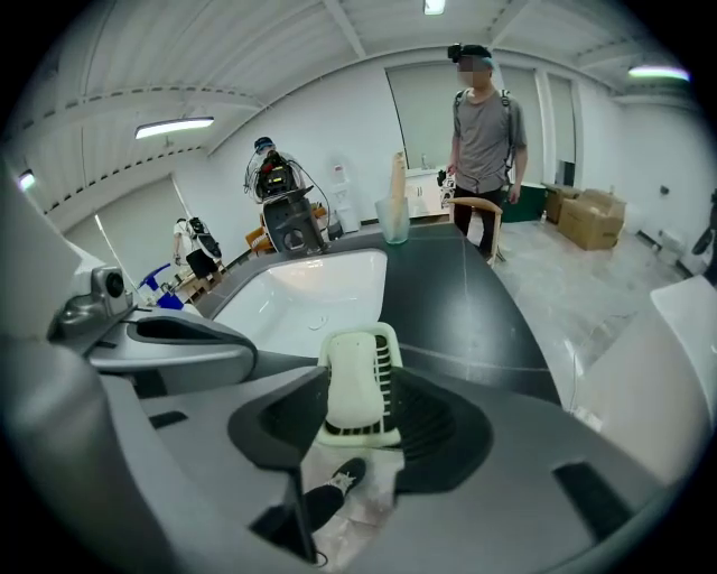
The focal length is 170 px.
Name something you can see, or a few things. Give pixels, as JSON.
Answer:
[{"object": "soap dish", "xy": [388, 364]}]

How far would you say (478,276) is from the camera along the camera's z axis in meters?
0.230

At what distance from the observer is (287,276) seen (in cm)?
50.1

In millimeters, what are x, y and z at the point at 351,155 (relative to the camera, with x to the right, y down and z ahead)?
(-108, -1972, 2235)

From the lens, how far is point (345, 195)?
248.8 centimetres

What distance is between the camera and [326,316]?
450mm

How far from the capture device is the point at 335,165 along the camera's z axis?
236.1cm

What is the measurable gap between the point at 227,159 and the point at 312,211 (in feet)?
13.069

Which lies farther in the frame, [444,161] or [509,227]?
[444,161]

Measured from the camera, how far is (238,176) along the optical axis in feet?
8.699

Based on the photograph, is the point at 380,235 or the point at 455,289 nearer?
the point at 455,289

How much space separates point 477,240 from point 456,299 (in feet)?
6.388

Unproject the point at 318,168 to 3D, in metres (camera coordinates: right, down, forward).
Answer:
(-0.647, -1.884, 2.427)

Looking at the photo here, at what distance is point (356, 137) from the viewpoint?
6.750 ft

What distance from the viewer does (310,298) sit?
0.499 metres

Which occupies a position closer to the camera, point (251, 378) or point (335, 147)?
point (251, 378)

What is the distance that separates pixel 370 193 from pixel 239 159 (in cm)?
269.3

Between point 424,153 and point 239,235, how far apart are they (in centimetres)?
415.4
